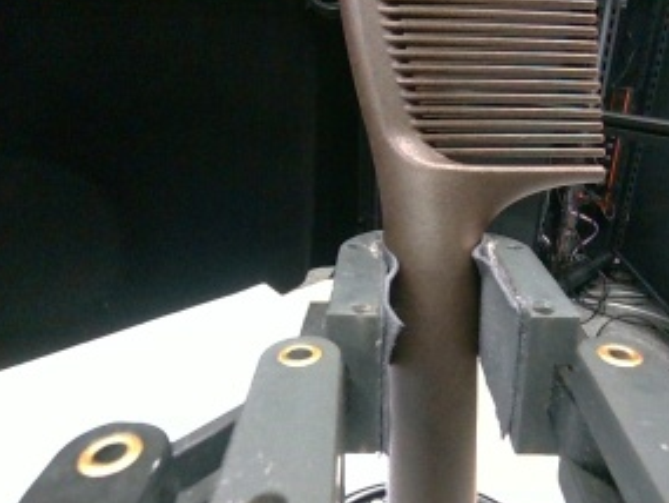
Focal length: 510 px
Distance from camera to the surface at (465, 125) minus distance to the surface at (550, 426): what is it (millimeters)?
21 millimeters
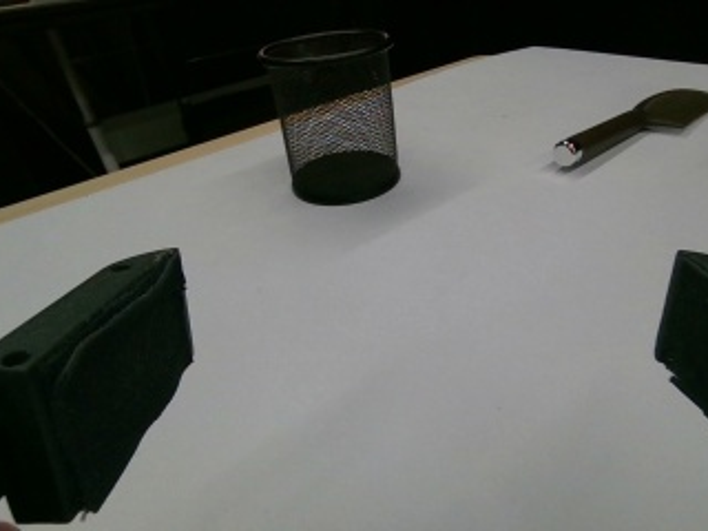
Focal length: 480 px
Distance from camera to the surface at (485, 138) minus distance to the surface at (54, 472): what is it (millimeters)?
347 millimeters
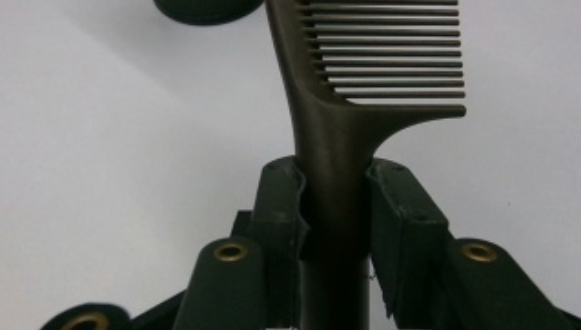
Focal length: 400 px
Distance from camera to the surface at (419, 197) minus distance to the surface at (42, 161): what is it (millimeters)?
-132 millimeters
